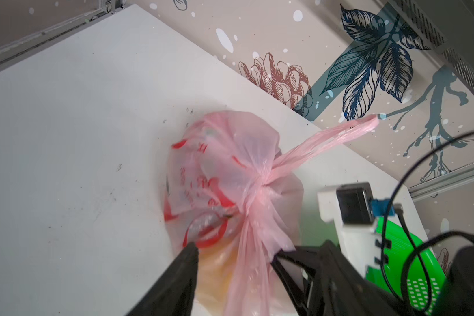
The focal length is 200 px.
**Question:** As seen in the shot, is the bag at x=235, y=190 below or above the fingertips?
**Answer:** above

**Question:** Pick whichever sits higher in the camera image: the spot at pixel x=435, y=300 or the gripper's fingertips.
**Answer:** the gripper's fingertips

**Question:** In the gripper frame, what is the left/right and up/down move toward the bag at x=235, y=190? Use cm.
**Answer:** left 2.7, then down 7.6

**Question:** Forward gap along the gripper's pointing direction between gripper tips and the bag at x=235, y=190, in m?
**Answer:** 0.130

